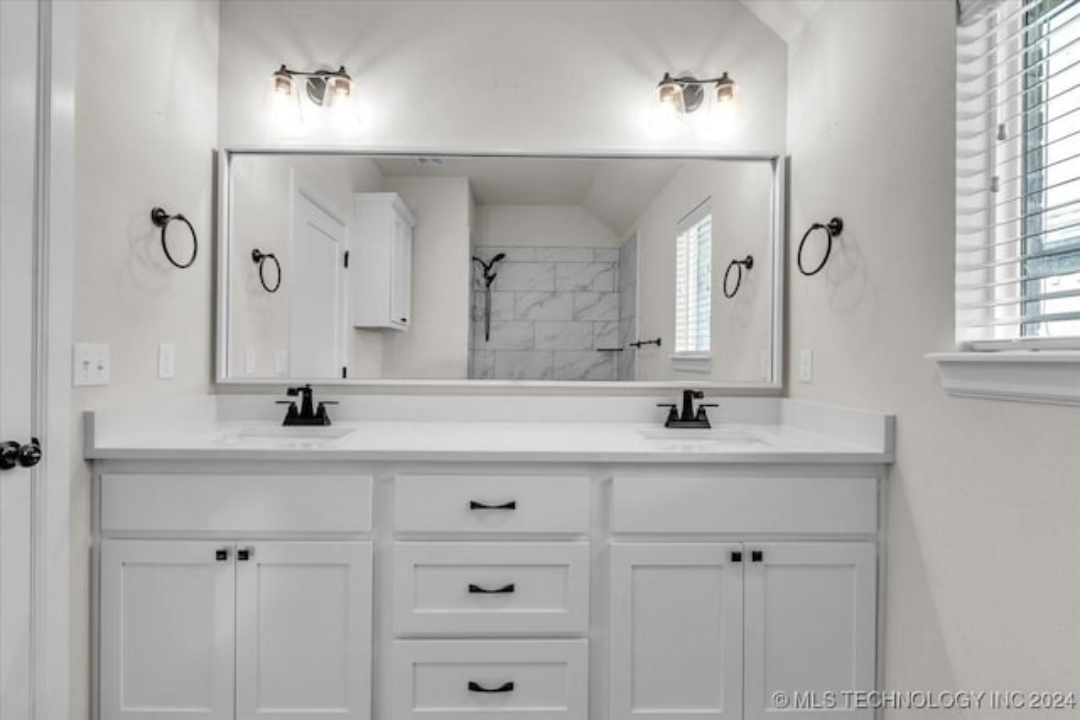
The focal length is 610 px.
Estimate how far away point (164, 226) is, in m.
1.79
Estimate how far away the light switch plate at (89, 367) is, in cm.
150.6
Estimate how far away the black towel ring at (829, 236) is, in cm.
186.4
